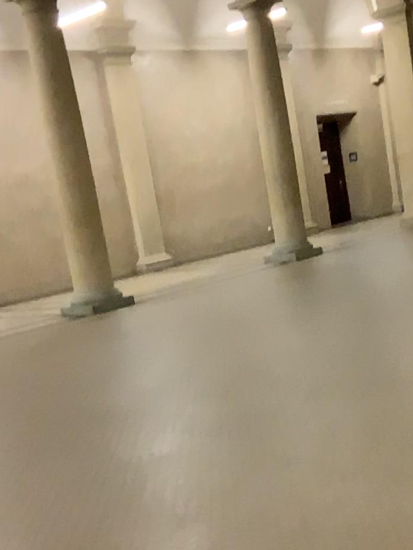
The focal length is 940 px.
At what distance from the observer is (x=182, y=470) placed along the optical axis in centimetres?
481

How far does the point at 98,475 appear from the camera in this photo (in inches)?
196

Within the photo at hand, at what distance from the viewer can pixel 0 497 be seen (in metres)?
4.92

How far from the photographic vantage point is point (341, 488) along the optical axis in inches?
163
